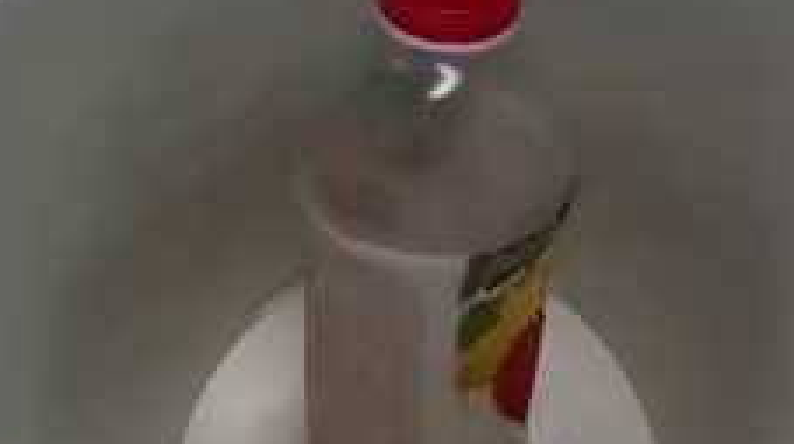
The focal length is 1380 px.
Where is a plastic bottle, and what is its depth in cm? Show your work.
Location: (435, 225)
Endpoints: (313, 239), (554, 239)
Size in the image = 554 - 313 = 241 px
Actual size ≈ 5.7 cm
Distance from the camera = focal length · actual size / size in the image = 1380 · 5.7 / 241 = 32.6 cm
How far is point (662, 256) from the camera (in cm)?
38.1
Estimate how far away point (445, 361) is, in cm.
33.1
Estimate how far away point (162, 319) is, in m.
0.370
